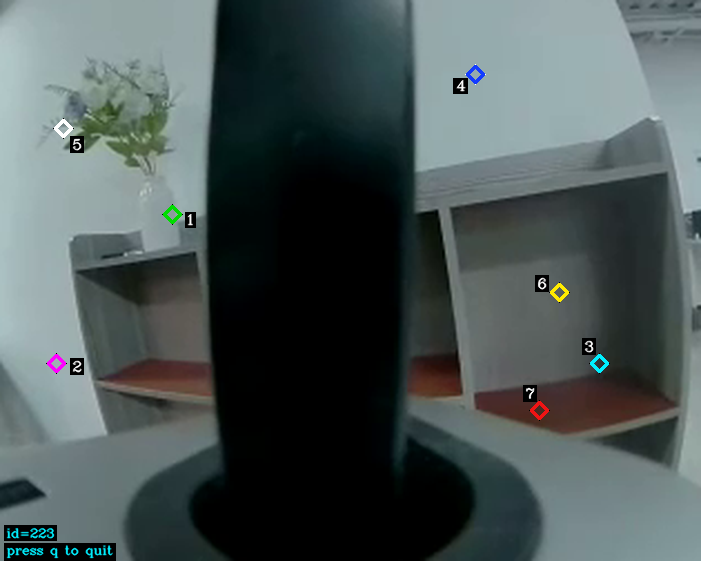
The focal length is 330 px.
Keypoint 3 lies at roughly 43.2 cm from the camera.
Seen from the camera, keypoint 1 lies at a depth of 50.5 cm.
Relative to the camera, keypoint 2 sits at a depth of 78.8 cm.
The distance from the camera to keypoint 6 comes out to 43.0 cm.
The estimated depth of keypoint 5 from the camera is 66.4 cm.
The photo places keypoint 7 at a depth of 39.7 cm.
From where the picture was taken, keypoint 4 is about 41.2 cm away.
